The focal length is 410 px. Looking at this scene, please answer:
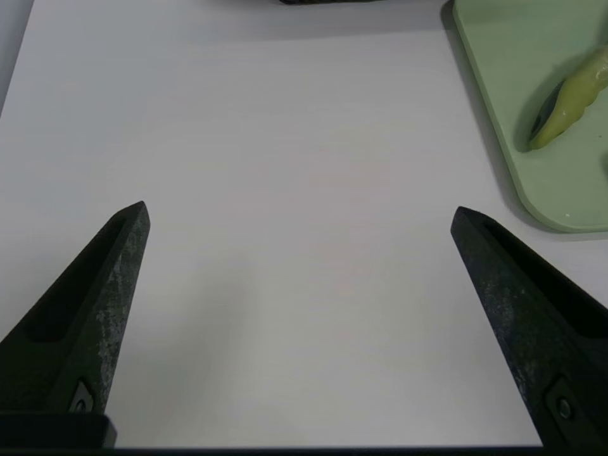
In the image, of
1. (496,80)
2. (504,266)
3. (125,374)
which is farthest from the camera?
(496,80)

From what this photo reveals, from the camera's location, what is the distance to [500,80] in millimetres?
372

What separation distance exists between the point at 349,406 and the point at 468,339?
90 millimetres

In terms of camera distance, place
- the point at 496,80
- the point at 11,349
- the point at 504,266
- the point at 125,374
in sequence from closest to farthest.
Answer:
the point at 11,349, the point at 504,266, the point at 125,374, the point at 496,80

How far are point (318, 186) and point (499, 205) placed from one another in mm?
137

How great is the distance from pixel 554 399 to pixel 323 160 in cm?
26.6

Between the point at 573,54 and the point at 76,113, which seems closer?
the point at 76,113

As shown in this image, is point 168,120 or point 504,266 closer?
point 504,266

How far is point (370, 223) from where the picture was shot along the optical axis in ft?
1.015

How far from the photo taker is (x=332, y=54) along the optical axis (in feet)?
1.257

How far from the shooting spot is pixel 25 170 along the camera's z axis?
31.5 centimetres

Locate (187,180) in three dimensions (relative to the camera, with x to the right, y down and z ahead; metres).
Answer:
(-0.092, -0.038, 0.318)

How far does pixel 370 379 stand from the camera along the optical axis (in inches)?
10.34

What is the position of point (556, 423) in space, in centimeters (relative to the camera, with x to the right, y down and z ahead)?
(4.9, 3.8, 8.3)

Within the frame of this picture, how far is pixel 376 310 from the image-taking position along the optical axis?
282mm

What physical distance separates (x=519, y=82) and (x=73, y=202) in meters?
0.389

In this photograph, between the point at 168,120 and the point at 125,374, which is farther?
the point at 168,120

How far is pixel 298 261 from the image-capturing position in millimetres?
294

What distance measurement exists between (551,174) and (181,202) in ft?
0.944

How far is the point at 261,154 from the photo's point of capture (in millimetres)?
332

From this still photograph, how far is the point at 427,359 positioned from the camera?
0.270 meters

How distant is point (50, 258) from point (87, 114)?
0.135m

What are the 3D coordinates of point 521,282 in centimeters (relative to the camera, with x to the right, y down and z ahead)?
(4.7, 1.2, 9.3)
